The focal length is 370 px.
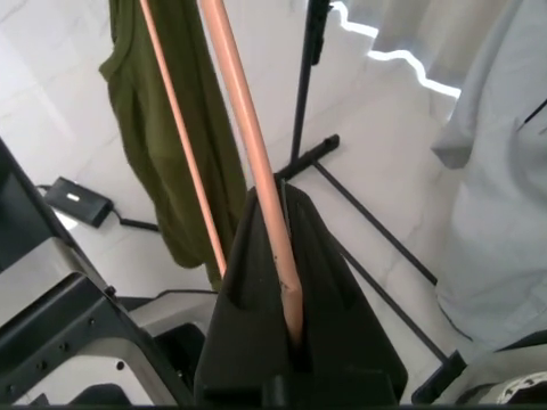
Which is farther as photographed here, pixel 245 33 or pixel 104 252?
pixel 245 33

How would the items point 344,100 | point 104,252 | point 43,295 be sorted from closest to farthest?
point 43,295, point 104,252, point 344,100

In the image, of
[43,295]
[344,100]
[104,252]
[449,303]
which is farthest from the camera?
[344,100]

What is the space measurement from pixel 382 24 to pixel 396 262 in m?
0.917

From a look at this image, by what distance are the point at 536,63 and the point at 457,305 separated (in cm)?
40.8

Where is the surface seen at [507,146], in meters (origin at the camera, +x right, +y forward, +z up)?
(0.353, 0.580, 0.089)

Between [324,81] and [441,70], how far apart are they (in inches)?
17.07

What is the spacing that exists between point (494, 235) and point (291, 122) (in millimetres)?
917

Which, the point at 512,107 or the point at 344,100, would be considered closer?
the point at 512,107

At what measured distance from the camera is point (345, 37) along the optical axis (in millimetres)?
1568

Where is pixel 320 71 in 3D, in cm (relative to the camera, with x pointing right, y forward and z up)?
(18.6, 148.3, 53.4)

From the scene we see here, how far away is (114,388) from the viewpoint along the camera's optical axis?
32.2cm

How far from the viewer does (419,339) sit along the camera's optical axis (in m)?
1.037

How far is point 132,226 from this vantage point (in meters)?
1.136

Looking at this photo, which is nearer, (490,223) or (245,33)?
(490,223)

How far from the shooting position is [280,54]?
1516 mm

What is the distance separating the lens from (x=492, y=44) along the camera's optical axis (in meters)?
0.617

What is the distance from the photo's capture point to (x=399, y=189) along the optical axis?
1254 mm

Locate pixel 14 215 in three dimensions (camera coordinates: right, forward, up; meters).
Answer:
(-0.285, 0.381, -0.012)

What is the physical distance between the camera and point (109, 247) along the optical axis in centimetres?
110.4

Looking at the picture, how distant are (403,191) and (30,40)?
63.95 inches

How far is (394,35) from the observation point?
1477mm

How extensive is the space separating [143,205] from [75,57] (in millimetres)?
775
